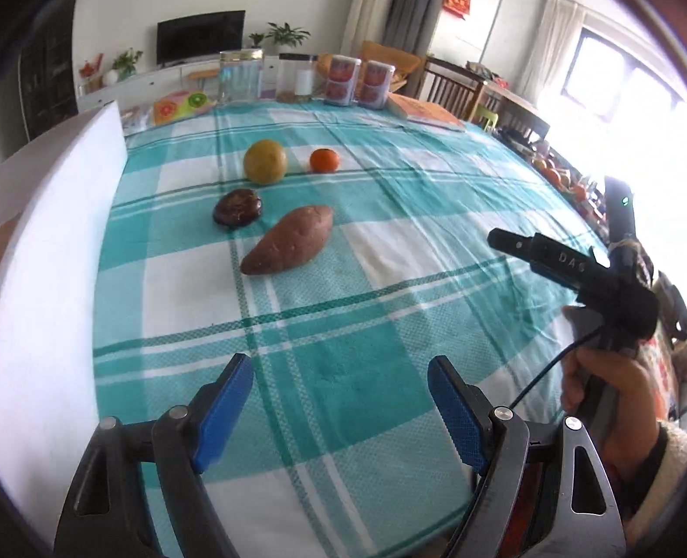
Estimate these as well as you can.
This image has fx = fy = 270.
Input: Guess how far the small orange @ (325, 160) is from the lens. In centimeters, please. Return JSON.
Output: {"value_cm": 29.2}
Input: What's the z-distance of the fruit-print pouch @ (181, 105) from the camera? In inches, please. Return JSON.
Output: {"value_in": 13.8}
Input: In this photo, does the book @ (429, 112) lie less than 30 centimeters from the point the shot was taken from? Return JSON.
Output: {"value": false}
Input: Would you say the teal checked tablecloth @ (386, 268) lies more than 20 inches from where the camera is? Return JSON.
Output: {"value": false}
